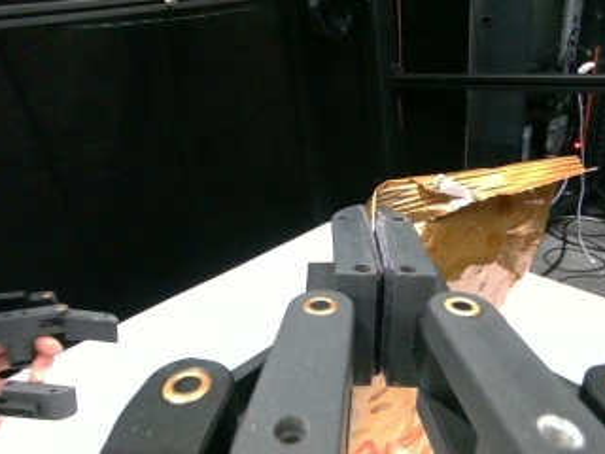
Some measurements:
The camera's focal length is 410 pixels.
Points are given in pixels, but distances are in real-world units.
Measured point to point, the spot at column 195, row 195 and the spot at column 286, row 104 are 15.4 inches apart.
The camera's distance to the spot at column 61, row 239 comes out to 42.6 inches.
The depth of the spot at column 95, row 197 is 43.0 inches.
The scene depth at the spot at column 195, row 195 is 48.1 inches.
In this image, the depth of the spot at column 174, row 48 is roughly 42.1 inches.
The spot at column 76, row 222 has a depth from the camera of 42.9 inches.
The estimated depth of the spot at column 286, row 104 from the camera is 50.2 inches.
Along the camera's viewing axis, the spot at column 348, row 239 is 3.7 inches out.
